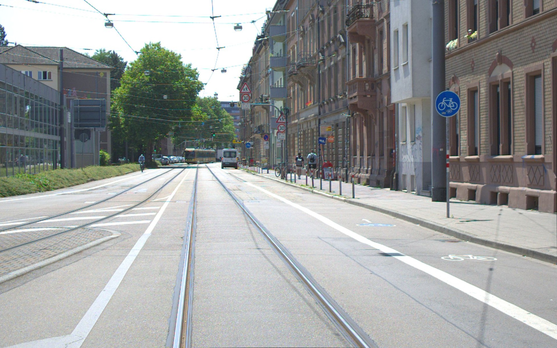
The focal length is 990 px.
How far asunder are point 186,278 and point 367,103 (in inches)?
1317

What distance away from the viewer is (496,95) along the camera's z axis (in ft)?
89.6

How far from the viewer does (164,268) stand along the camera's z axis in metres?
13.3

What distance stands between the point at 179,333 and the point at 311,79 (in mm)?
66158

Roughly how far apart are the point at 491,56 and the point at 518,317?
19.5 metres

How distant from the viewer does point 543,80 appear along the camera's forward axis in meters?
24.1

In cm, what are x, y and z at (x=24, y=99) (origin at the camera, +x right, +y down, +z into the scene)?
(-1646, -459, 6498)

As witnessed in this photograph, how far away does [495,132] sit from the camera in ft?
90.2

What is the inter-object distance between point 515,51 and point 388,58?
1880 centimetres

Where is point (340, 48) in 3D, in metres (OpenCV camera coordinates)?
(3.83, -7.25, 59.41)

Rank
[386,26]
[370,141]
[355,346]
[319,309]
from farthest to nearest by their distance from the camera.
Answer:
[370,141] > [386,26] > [319,309] > [355,346]

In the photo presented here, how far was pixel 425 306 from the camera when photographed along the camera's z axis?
10.0 metres

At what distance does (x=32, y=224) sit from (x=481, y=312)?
14.1 meters

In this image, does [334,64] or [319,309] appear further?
[334,64]

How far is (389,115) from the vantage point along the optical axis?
1741 inches

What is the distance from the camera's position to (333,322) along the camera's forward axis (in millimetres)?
8933

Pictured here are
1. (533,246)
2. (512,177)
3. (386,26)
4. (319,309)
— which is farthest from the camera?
(386,26)

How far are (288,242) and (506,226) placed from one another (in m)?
5.00

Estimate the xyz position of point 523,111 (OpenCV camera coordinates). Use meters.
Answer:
(6.23, -1.49, 25.10)

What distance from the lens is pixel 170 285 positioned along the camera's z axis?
38.2ft

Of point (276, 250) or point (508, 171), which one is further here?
point (508, 171)

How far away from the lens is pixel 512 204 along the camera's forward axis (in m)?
26.0

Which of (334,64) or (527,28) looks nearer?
(527,28)
